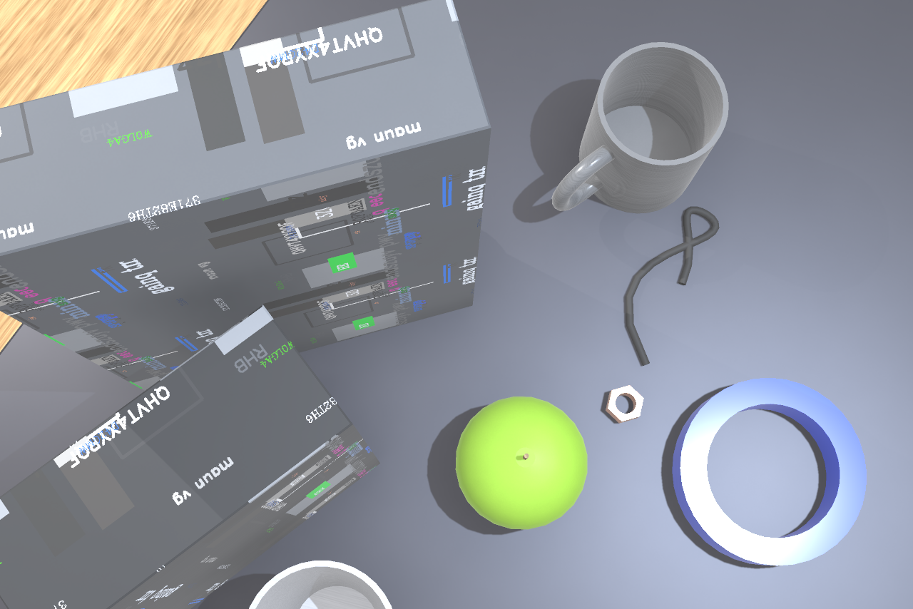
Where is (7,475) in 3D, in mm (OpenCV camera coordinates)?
(-263, 100, 676)

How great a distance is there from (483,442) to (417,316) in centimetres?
10.1

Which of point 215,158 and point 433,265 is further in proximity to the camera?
point 433,265

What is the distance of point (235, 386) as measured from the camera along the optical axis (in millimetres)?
481

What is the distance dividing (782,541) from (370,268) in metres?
0.288

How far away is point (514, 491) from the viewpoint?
0.613m

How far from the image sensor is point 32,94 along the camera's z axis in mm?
1620

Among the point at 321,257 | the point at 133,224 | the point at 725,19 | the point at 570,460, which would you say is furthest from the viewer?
the point at 725,19

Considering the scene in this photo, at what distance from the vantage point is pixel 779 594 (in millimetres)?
665

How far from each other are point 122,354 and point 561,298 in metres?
0.264

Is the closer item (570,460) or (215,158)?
(215,158)

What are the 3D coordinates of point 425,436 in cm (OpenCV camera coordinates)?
(-1.8, 7.8, 68.3)

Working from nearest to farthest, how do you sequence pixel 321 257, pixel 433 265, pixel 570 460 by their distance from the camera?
pixel 321 257, pixel 433 265, pixel 570 460

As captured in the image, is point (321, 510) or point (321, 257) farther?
point (321, 510)

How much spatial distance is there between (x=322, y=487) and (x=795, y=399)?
0.278 meters

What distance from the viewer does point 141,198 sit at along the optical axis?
40.2 cm

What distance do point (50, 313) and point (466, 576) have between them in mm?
299

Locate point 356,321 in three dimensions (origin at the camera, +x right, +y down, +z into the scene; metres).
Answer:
(-0.057, 0.009, 0.652)

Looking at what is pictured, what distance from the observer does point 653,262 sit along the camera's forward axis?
0.702 metres

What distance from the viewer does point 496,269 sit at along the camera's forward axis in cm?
70.5

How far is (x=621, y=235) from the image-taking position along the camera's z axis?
710mm

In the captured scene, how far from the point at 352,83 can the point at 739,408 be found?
351 millimetres

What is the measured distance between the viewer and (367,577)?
1.885 feet
